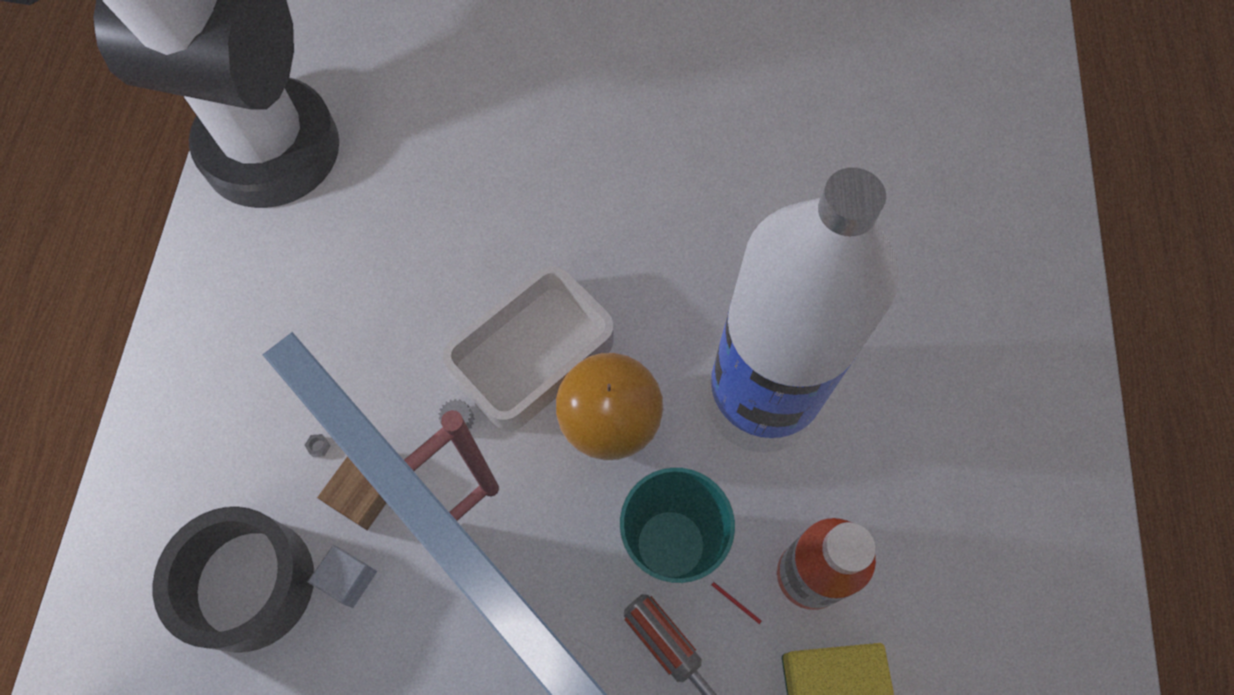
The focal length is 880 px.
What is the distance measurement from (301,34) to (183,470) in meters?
0.435

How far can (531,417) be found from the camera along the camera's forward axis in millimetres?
711

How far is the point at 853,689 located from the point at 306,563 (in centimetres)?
40.2

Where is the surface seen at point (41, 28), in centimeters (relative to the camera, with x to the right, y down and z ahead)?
(-118.0, -65.4, 181.2)

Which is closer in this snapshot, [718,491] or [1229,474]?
[718,491]

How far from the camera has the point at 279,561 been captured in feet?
2.043

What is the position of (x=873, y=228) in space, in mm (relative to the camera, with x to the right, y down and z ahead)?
(132, -61, 453)

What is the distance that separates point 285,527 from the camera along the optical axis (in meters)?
0.650

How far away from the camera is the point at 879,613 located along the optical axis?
655 mm

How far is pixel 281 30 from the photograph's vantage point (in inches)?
26.95

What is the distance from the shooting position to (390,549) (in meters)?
0.673

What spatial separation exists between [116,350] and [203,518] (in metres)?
1.081

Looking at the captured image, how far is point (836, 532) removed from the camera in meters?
0.553

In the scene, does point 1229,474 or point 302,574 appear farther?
point 1229,474

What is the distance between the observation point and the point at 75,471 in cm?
146.1

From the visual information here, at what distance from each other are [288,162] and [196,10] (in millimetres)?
173
